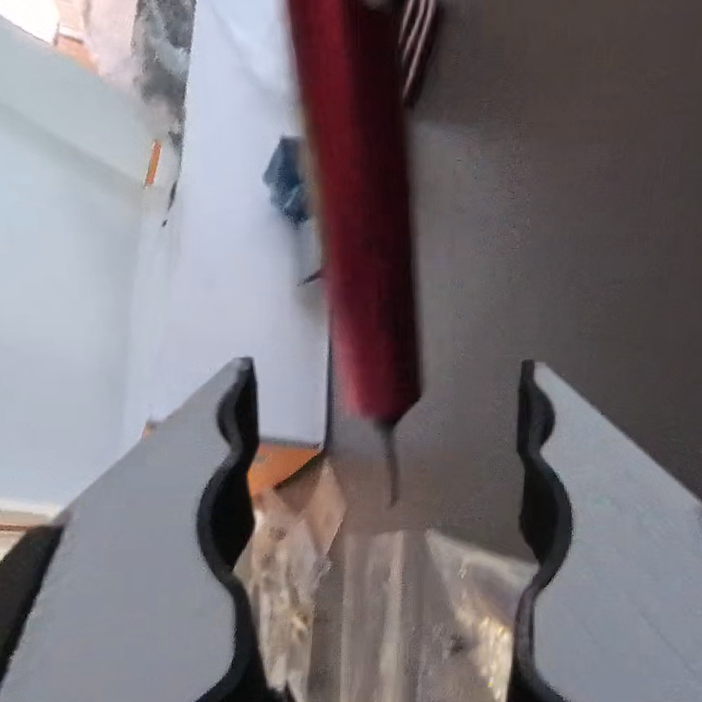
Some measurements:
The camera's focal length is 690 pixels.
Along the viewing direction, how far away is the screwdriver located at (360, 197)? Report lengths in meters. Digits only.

0.128

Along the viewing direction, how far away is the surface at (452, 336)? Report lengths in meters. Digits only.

0.247

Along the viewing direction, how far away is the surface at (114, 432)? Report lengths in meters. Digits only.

0.586

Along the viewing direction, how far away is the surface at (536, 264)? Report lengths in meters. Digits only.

0.208

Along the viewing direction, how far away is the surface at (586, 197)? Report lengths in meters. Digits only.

0.191

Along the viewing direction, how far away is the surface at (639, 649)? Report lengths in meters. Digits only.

0.069

